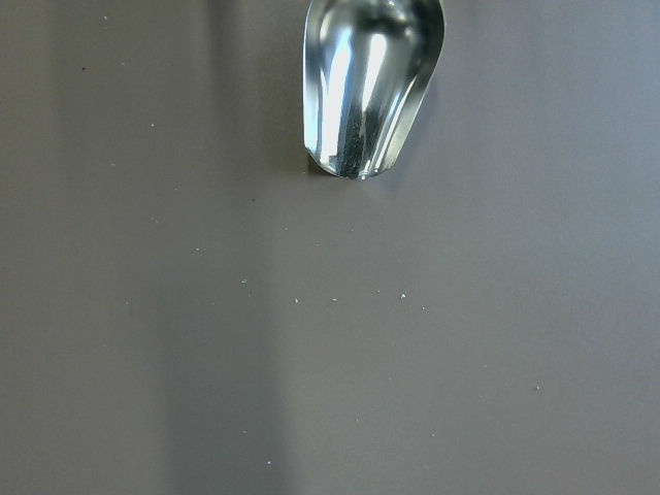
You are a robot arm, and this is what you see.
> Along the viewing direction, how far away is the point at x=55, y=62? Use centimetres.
36.5
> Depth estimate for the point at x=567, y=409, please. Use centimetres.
35.6
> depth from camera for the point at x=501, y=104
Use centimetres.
36.1
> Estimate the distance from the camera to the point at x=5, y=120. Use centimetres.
36.4
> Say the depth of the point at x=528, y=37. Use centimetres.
36.2
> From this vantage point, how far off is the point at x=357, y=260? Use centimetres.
36.0
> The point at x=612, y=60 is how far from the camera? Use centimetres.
36.1
